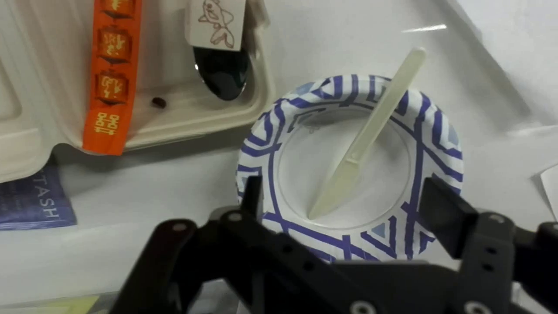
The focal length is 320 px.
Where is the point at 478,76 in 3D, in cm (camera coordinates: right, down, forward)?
(13.7, -5.7, 22.2)

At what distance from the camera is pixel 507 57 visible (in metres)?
0.20

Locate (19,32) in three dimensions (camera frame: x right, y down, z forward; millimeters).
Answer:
(-156, -75, 191)

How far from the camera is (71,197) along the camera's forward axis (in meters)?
0.27

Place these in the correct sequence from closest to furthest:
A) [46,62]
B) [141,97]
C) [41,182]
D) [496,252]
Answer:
[496,252], [46,62], [141,97], [41,182]

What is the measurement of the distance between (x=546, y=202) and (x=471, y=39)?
0.14 m

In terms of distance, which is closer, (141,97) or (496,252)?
(496,252)

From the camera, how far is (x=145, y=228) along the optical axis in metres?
0.28

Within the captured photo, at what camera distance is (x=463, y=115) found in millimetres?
232

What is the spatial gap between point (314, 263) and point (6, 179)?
23.4cm

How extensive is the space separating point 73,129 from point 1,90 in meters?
0.08

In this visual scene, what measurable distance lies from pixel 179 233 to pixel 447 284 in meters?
0.08

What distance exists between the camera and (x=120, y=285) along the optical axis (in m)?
0.30

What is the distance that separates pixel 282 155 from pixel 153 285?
0.542ft

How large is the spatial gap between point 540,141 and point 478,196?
0.191ft

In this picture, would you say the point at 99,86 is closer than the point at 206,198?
Yes

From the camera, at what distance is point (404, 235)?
240 millimetres

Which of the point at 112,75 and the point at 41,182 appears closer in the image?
the point at 112,75

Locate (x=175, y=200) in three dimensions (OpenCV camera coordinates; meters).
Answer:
(-0.089, 0.035, 0.267)

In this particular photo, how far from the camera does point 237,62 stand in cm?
20.3

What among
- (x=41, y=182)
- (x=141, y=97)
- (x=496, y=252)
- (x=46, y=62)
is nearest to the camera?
(x=496, y=252)

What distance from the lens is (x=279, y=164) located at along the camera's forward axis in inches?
9.57

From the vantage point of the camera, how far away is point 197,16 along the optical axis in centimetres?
17.7
